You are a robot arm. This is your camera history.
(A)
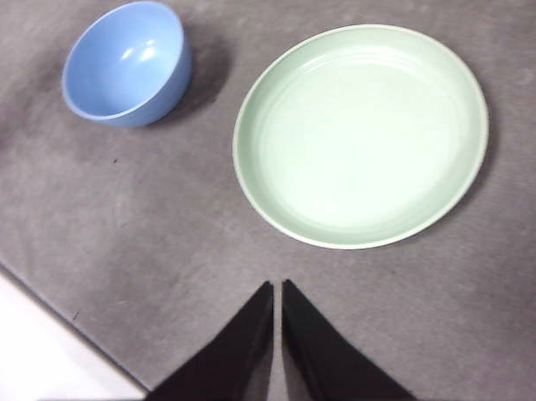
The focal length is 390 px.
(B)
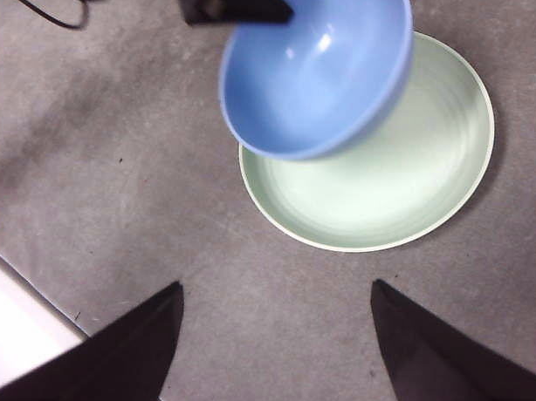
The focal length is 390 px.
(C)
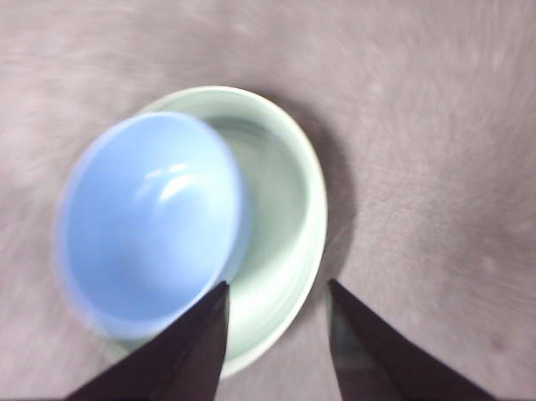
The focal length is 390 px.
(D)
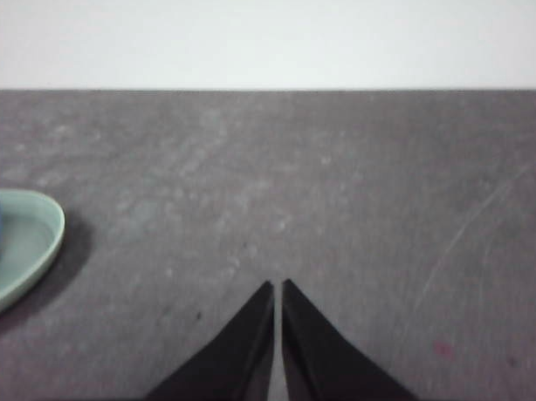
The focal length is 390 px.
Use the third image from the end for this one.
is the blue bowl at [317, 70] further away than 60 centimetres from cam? No.
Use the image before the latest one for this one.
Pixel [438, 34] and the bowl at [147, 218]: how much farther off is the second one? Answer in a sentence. The bowl at [147, 218] is 4 centimetres farther back.
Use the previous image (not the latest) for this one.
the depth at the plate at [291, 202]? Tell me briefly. Estimated at 26 centimetres.
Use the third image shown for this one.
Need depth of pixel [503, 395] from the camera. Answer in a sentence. Pixel [503, 395] sits about 19 centimetres away.
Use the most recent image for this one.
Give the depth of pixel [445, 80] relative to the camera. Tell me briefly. Looks like 66 centimetres.
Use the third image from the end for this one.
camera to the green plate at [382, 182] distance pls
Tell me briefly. About 32 centimetres from the camera.
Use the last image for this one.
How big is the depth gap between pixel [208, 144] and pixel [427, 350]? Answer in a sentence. The gap is 29 centimetres.
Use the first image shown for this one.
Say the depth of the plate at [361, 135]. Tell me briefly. 34 centimetres from the camera.
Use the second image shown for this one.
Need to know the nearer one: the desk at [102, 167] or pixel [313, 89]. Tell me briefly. Pixel [313, 89], by the look of it.
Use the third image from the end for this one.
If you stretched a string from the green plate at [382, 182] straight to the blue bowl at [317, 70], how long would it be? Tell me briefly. Somewhere around 10 centimetres.
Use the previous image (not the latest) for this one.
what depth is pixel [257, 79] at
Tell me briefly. 30 centimetres, roughly.
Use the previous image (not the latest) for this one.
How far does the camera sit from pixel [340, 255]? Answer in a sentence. The depth is 24 centimetres.
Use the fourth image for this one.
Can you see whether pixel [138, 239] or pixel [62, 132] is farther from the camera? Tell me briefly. Pixel [62, 132], by depth.
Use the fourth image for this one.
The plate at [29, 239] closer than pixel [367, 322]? No.
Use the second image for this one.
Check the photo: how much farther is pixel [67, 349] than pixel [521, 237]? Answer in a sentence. Depth difference is 8 centimetres.
